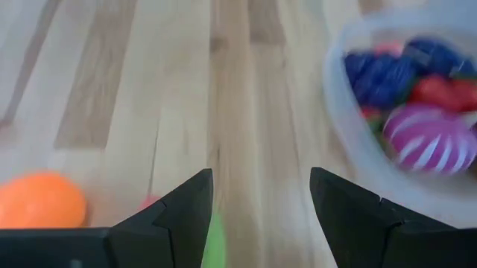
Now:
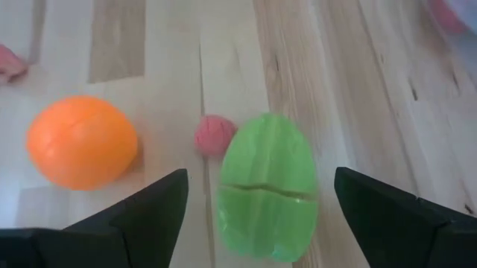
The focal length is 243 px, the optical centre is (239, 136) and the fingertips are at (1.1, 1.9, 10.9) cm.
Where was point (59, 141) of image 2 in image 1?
[13, 214]
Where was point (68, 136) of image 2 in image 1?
[22, 211]
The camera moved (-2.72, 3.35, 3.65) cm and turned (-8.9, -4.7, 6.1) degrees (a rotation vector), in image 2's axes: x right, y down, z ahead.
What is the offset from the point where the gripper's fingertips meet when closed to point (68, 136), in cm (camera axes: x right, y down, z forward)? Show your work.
In image 1: (22, 211)
Lens distortion: small
Corrected for the turn = (22, 211) rotated by (8.9, 4.7, -6.1) degrees = (69, 187)
Parallax in y = 187 − 136 = 51 px
Pixels from centre = 187 − 136 = 51 px
Depth = (focal length × move down − pixels from centre × move ahead) / parallax = (243 × 3.35 − 51 × 3.65) / 51 = (814.05 − 186.15) / 51 = 627.9 / 51 = 12.3 cm
Right of the camera = (x − centre x) × depth / focal length = (68 − 239) × 12.3 / 243 = -8.7 cm
Down from the camera = (y − centre y) × depth / focal length = (136 − 136) × 12.3 / 243 = 0.0 cm
From the fingertips = (right, down, depth) − fingertips = (-8.7, 0.0, 12.3) − (1.1, 1.9, 10.9) = (-9.8, -1.9, 1.4) cm
Is that point where the fingertips would close? no
